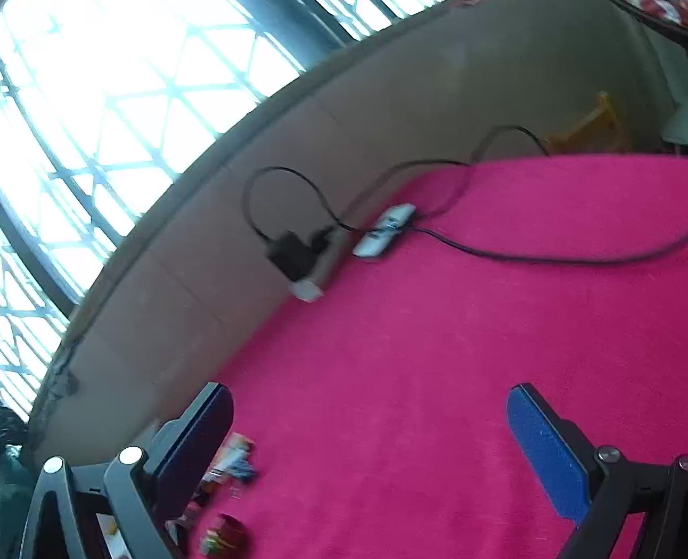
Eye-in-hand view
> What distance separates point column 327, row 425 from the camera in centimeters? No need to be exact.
26 cm from the camera.
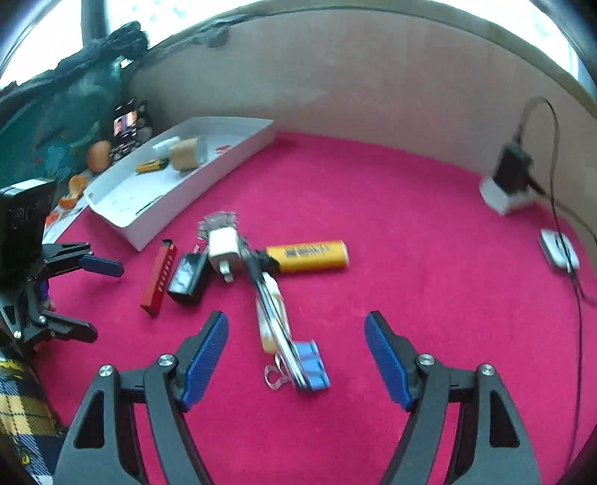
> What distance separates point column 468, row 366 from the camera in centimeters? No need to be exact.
12 cm from the camera.
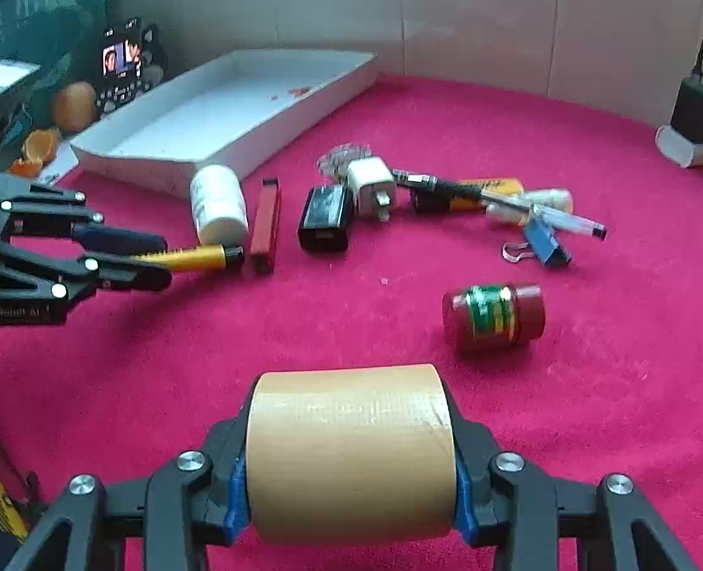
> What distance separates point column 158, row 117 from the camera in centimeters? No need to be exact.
43 cm from the camera.
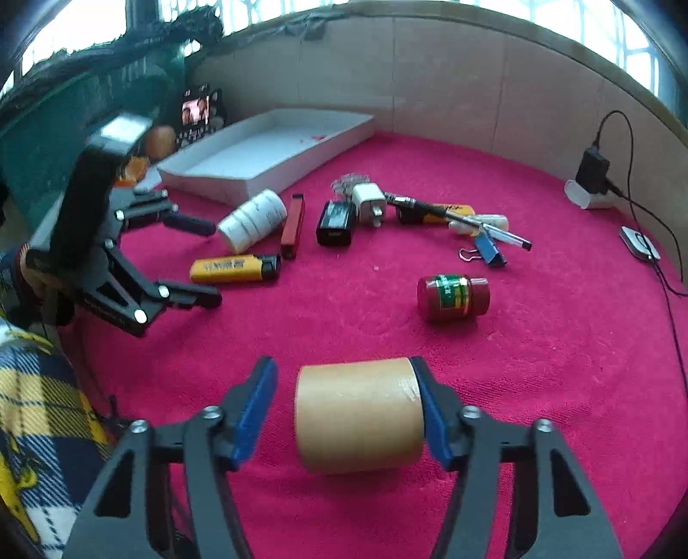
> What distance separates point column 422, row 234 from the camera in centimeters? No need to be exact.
23 cm from the camera.
